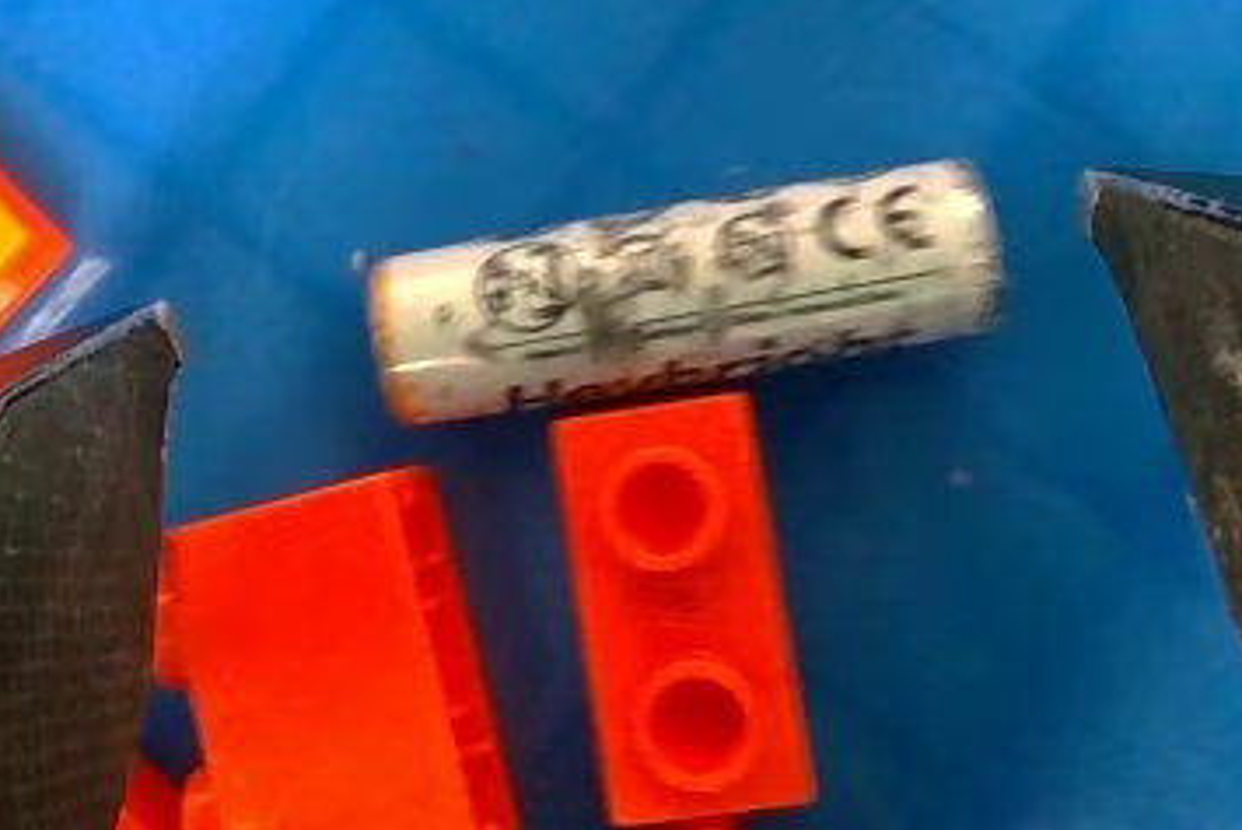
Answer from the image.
what length is the single battery
I need it in cm. Answer: 5.1 centimetres
How far does the camera sit from the flat brick (cm)? Answer: 11.0 centimetres
Wider than 3 centimetres? I mean the flat brick. Yes or no? Answer: No
